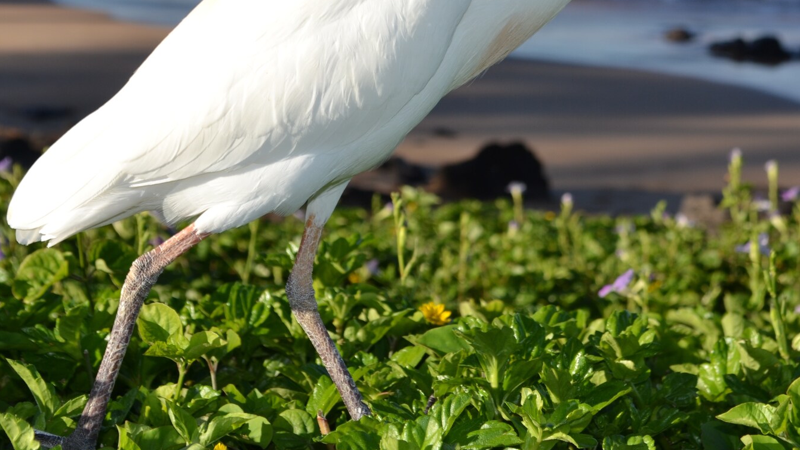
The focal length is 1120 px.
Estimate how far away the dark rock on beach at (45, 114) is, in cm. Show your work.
Edge pixels: (21, 112), (74, 112)
Actual size ≈ 35.9 cm
Size in the image = 74 − 21 = 53 px
Depth = focal length × actual size ÷ size in the image = 1120 × 35.9 ÷ 53 = 758.6 cm
